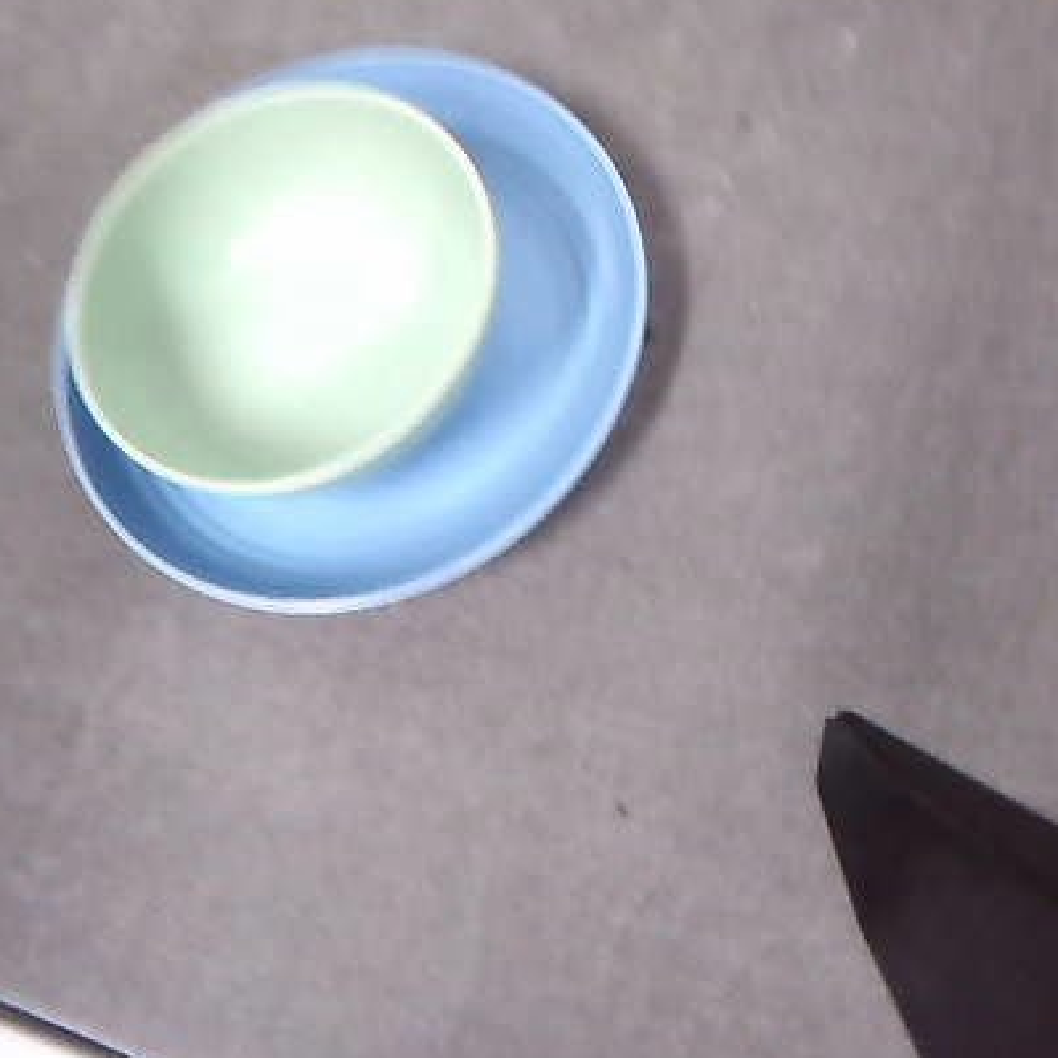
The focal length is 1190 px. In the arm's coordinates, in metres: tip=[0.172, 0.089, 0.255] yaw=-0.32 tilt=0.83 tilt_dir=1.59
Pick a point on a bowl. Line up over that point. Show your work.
Bowl: at (279, 287)
Spot straight below the gripper: (668, 896)
Offset right in the picture ≈ -0.113 m
Offset up in the picture ≈ 0.200 m
Picture right, in the arm's axes = (cos(yaw), sin(yaw)) = (cos(-0.32), sin(-0.32)) = (0.949, -0.315)
Picture up, in the arm's axes = (-sin(yaw), cos(yaw)) = (0.315, 0.949)
Move = offset right × picture right + offset up × picture up = -0.113 × (0.949, -0.315) + 0.200 × (0.315, 0.949) = (-0.044, 0.225) m
Target = tip + move = (0.172, 0.089) + (-0.044, 0.225) = (0.128, 0.314) m
Length of the move = √((-0.044)² + 0.225²) = 0.229 m
Lined up to begin with (within 0.02 m)? 0.229 ≥ 0.02, so no
